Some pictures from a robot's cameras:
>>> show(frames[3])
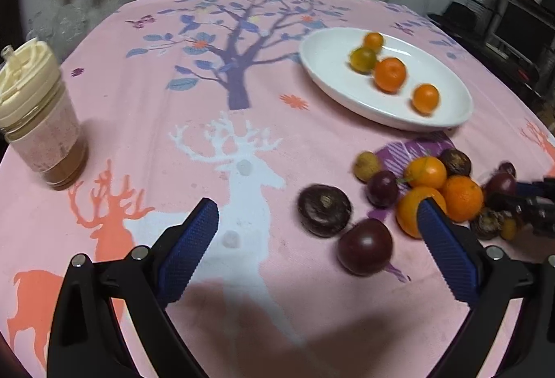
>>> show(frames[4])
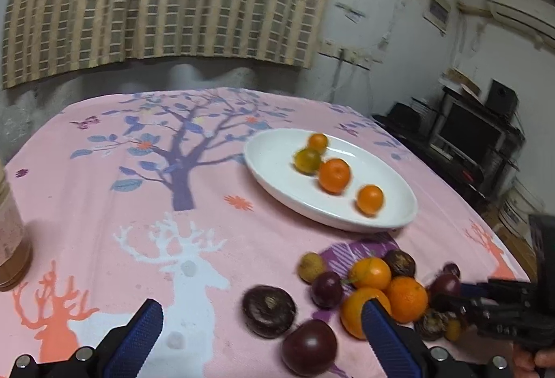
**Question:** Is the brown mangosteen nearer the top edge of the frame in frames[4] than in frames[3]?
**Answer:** no

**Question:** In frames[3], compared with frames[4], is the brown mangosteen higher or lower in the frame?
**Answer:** higher

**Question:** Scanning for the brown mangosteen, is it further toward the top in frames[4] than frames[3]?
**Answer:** no

